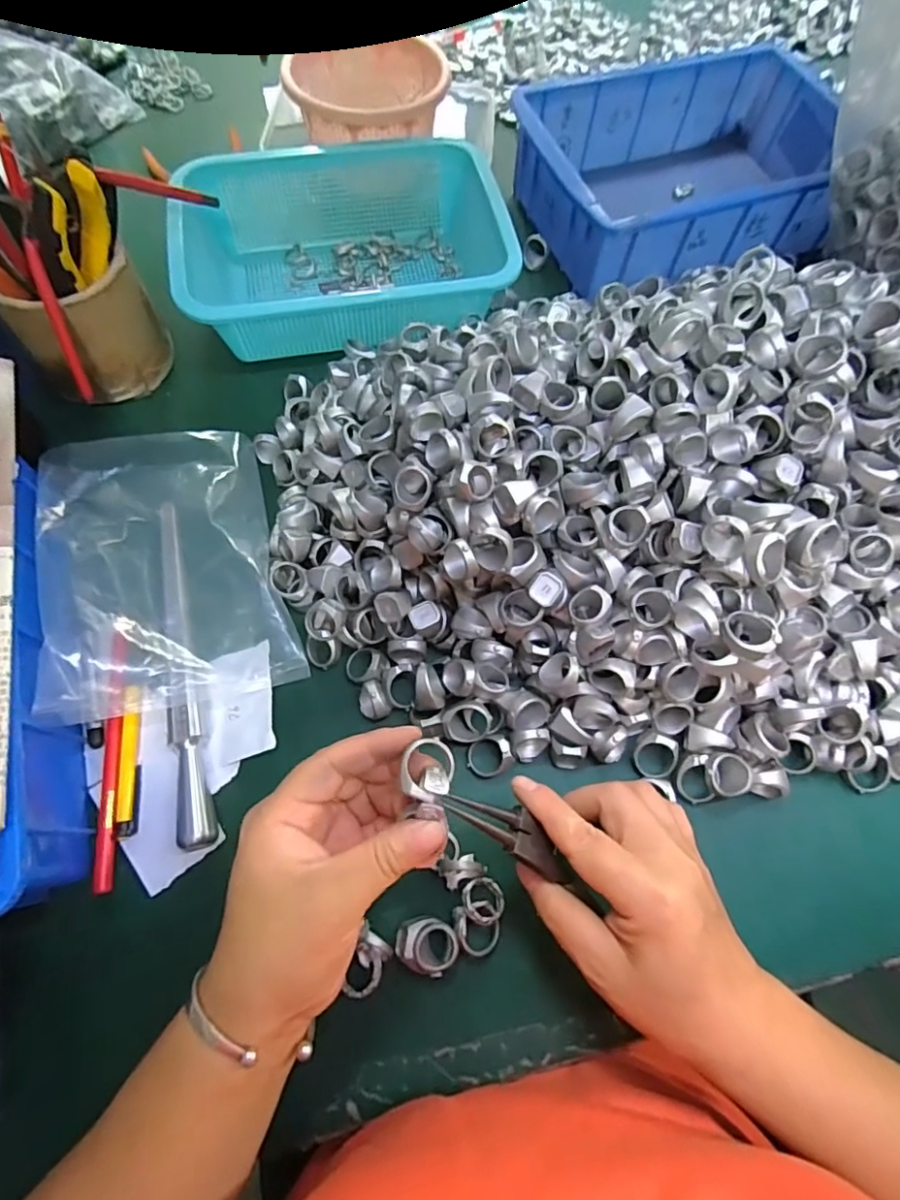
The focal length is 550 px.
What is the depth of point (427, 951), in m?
0.291
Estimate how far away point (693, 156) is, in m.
0.492
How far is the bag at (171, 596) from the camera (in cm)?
35.9
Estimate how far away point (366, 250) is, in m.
0.447
